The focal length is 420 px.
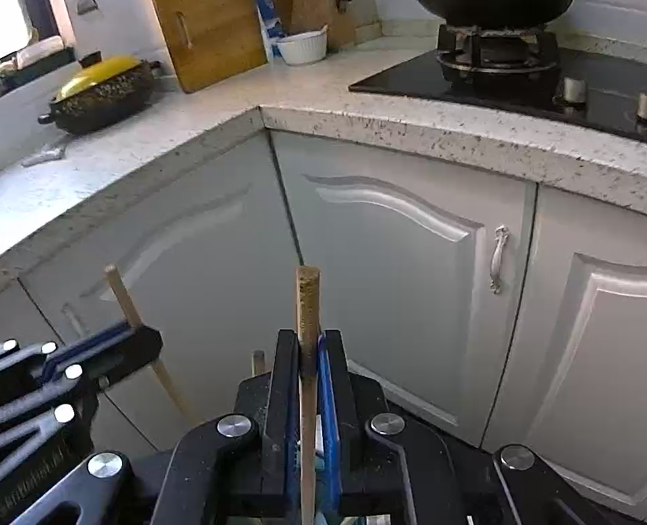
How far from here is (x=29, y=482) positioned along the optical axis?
0.287 ft

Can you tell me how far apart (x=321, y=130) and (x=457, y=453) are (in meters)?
0.541

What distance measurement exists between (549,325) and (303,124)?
17.79 inches

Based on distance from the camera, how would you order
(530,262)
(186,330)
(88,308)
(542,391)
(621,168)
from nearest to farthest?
(621,168)
(530,262)
(88,308)
(542,391)
(186,330)

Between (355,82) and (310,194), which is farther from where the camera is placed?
(310,194)

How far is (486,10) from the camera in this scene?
51.0cm

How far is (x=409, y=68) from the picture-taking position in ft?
2.052

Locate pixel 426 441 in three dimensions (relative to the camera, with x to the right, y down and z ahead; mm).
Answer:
(20, 35, 74)

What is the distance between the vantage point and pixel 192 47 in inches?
30.77

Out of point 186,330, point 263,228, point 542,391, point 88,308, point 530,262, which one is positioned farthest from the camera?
point 263,228

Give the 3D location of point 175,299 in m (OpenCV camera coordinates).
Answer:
(-0.245, 0.064, 0.659)

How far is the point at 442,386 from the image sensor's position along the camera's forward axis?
777 millimetres

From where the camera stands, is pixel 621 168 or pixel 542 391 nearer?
pixel 621 168

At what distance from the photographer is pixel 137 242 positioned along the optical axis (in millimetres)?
567

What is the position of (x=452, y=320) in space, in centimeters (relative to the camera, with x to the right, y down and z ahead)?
(20.9, 9.5, 64.6)

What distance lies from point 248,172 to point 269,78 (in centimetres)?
23.6

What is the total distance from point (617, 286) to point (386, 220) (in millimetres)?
347

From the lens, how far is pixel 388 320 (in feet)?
2.536

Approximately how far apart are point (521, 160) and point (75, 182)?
58.8 centimetres

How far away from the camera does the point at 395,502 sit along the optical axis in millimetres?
66

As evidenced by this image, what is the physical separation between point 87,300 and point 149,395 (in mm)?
237

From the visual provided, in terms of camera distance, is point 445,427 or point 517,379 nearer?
point 517,379

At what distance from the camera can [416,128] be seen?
456 mm
